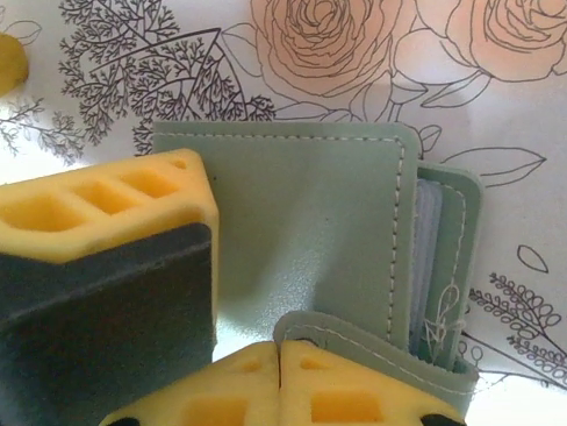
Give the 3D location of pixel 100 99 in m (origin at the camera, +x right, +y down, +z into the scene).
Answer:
(-0.057, -0.035, 0.138)

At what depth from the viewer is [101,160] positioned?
14.3 centimetres

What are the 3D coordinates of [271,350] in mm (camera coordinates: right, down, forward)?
(-2, 26, 86)

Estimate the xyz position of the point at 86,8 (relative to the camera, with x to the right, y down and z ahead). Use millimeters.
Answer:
(-60, -62, 133)

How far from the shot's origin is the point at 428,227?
9.4 centimetres

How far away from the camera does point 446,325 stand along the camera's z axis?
9.7 centimetres

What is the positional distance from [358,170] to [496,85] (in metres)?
0.032

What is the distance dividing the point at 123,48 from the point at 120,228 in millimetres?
85

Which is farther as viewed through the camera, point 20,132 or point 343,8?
point 20,132

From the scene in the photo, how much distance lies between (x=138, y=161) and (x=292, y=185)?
3.2 cm

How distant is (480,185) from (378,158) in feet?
0.073

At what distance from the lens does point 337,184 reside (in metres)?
0.093

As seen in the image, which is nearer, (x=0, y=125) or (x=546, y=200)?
(x=546, y=200)

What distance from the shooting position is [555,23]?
0.271 feet

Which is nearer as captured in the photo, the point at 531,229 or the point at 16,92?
the point at 531,229

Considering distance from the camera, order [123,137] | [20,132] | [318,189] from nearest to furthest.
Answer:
1. [318,189]
2. [123,137]
3. [20,132]

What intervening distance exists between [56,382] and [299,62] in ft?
0.270

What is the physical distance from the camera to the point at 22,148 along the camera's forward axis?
0.527 feet

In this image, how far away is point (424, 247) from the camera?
9.5cm

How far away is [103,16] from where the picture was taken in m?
0.131

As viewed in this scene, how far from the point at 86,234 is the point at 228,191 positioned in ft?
0.154

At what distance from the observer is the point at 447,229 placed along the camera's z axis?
3.71 inches

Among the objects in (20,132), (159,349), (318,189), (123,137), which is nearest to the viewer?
(159,349)
